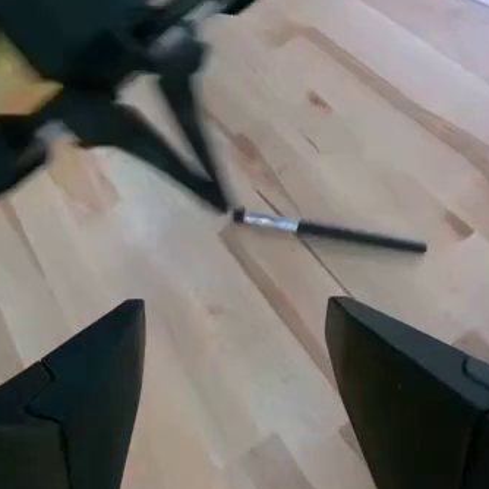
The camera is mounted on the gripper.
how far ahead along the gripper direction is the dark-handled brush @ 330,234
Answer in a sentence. In the pointing direction, the distance still to close between the jaws and the dark-handled brush @ 330,234 is 0.213 meters.
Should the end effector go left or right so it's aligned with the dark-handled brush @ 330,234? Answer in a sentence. Relative to my fingers, the dark-handled brush @ 330,234 is on my right.
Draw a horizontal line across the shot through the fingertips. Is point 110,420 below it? Yes.
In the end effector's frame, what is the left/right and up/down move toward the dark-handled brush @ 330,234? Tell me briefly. You'd move 0.078 meters right and 0.054 meters down.
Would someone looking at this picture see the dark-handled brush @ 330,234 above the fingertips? Yes.
